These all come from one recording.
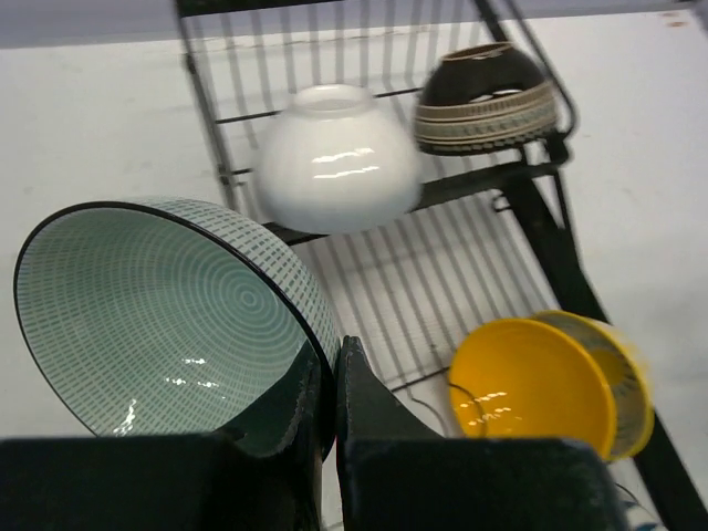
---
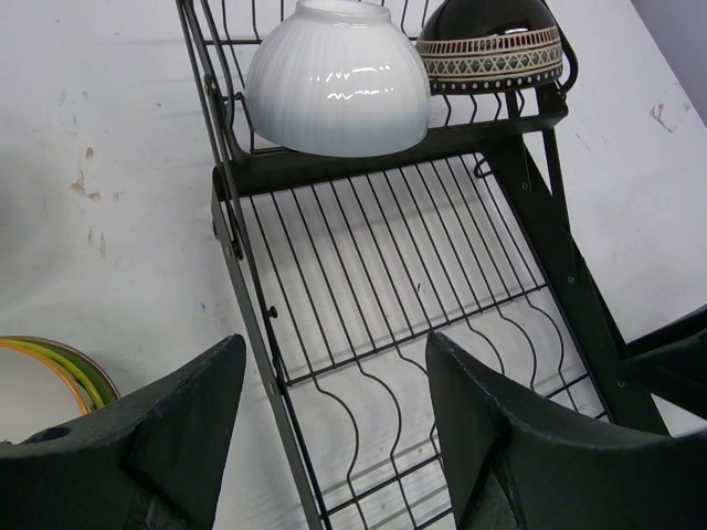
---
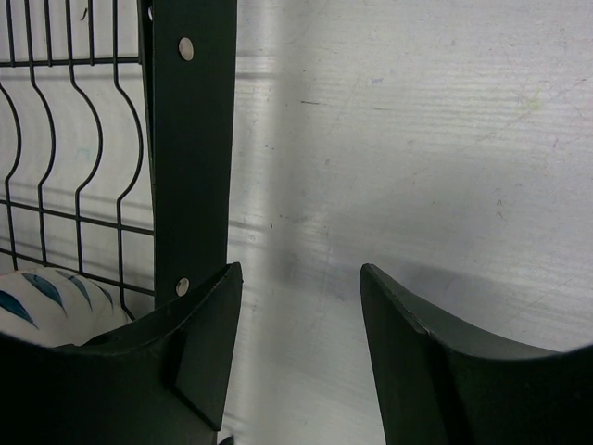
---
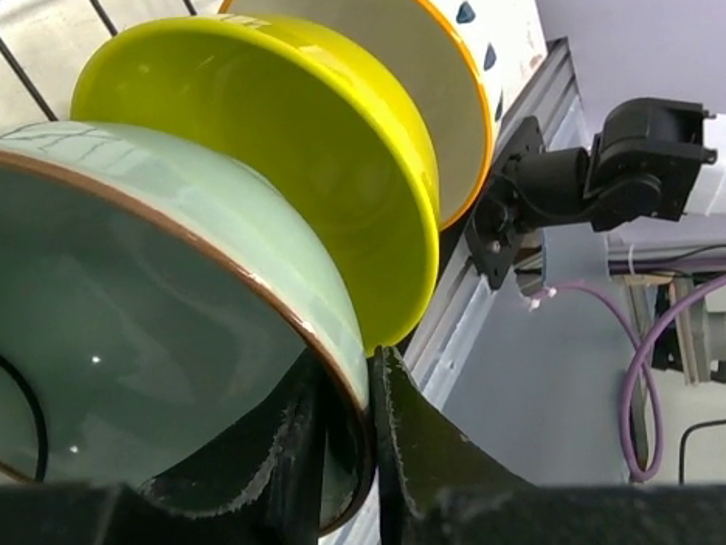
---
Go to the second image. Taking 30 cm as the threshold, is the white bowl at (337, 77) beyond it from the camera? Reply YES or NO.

NO

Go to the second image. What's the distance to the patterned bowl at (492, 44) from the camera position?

~28.6 cm

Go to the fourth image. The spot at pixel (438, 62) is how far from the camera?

~18.7 cm

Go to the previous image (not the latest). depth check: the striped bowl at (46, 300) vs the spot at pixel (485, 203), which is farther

the striped bowl at (46, 300)

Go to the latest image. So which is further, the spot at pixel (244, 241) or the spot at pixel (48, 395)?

the spot at pixel (48, 395)

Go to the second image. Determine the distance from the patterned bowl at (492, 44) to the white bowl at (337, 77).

~12.4 cm

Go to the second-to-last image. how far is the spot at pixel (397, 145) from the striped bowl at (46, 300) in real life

~18.0 cm

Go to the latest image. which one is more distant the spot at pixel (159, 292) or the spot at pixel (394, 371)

the spot at pixel (159, 292)

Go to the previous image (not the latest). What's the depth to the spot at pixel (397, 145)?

~15.9 cm

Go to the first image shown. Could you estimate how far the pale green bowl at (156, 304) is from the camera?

~16.7 cm

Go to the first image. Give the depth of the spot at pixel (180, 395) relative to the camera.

~16.9 cm

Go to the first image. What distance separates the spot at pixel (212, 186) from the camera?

~41.3 cm

